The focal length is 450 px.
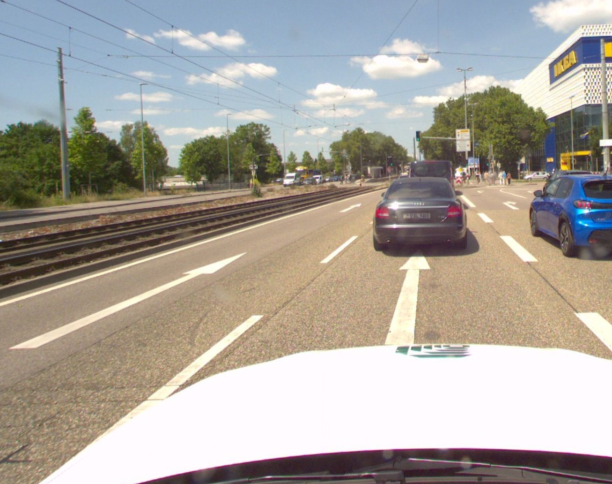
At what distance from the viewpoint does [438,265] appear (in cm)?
740

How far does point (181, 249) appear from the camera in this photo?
10693mm

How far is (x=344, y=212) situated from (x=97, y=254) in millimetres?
9517

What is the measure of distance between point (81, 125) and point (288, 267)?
140 feet

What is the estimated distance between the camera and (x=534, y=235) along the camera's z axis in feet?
32.2

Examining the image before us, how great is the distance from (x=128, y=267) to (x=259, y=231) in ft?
15.2

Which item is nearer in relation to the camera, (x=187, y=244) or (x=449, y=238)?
(x=449, y=238)

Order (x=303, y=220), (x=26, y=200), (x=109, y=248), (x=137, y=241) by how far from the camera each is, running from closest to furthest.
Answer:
(x=109, y=248) < (x=137, y=241) < (x=303, y=220) < (x=26, y=200)

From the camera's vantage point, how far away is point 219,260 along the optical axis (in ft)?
30.1

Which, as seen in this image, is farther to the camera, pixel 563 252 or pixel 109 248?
pixel 109 248

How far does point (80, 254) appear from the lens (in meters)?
12.4

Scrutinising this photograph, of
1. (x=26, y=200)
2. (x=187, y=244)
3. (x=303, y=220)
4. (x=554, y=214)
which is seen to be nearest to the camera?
(x=554, y=214)

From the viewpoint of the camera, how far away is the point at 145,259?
974 centimetres

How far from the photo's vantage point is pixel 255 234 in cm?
1260

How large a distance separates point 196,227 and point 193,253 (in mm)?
7642

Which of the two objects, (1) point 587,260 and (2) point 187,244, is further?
(2) point 187,244

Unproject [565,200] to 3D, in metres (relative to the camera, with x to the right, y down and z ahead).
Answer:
(4.61, -0.66, 7.26)

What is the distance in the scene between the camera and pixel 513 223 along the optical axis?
12.0 metres

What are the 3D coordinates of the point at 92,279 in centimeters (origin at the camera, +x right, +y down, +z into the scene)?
(-303, 47, 809)

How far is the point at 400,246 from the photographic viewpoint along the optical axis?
28.6 ft

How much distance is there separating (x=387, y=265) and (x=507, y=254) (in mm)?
2176

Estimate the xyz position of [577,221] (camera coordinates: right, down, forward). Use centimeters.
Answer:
(435, -26, 657)

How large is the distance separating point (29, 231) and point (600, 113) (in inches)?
1377
